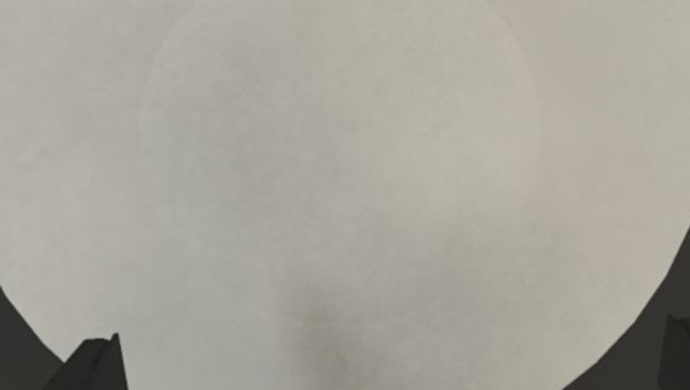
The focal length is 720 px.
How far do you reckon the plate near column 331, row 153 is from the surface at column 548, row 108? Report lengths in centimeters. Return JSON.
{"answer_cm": 7.7}
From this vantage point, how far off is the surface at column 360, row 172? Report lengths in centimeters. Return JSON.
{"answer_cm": 25.3}
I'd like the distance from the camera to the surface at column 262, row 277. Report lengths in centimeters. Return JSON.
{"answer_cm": 26.7}
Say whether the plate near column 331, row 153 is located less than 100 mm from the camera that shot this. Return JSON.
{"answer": false}
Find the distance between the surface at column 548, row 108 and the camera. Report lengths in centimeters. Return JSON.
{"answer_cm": 24.5}
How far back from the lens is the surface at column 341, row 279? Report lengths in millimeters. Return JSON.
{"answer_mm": 269}
